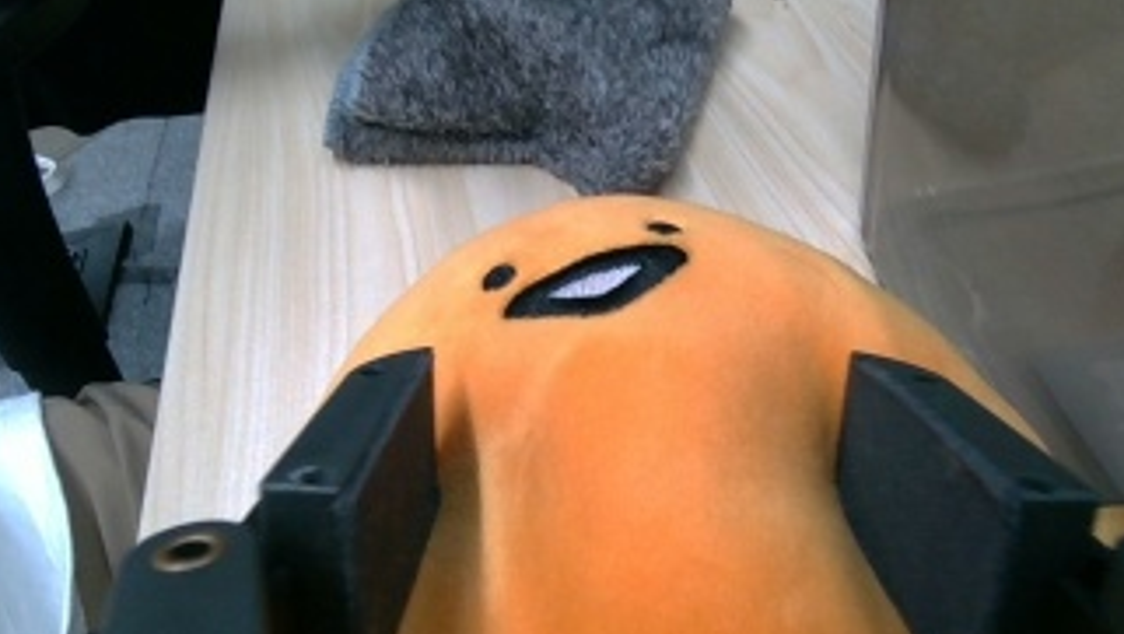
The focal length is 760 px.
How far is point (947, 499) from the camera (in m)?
0.076
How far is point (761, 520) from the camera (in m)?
0.091
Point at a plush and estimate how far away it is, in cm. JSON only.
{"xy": [653, 625], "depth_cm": 8.4}
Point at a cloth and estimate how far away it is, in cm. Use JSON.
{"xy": [523, 64], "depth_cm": 26.6}
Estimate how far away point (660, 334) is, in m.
0.111
